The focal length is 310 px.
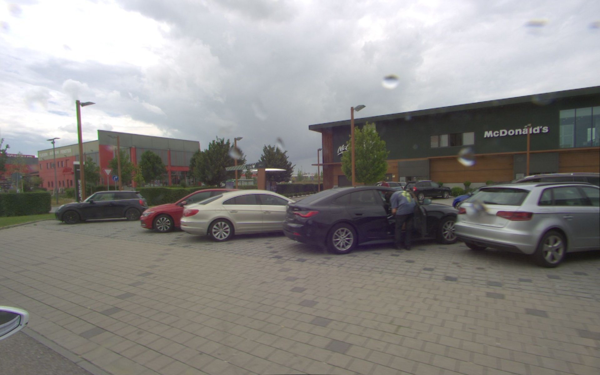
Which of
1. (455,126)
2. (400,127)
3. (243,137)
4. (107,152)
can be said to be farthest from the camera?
(107,152)

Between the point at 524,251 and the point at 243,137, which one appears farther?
the point at 243,137

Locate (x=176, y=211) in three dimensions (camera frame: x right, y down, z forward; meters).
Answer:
(-4.32, 0.60, 10.67)

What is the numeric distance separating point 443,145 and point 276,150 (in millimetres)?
20920

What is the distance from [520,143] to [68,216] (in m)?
38.6

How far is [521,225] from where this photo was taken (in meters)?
5.26

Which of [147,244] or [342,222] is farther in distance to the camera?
[147,244]

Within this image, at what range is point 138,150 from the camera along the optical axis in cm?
6399

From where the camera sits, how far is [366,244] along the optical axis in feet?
22.4

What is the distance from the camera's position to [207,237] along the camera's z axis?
9.33 m

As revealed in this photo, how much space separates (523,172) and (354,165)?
23.3 metres

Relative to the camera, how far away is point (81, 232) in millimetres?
10926

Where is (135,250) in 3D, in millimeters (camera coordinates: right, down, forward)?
(-4110, 1366, 7638)

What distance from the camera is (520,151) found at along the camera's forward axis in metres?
32.2

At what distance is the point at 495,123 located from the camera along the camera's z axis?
109ft

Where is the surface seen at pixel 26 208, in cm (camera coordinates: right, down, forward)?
(-1730, 95, 1935)

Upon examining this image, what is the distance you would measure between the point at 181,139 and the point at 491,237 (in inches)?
2985

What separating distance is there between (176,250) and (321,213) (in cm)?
370

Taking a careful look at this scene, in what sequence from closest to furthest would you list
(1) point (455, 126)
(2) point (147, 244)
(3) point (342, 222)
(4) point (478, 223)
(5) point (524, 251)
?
1. (5) point (524, 251)
2. (4) point (478, 223)
3. (3) point (342, 222)
4. (2) point (147, 244)
5. (1) point (455, 126)

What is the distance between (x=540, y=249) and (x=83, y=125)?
65.6ft

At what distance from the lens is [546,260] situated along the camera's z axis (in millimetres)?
5158

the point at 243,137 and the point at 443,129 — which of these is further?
the point at 443,129

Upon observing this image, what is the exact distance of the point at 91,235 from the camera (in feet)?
34.2
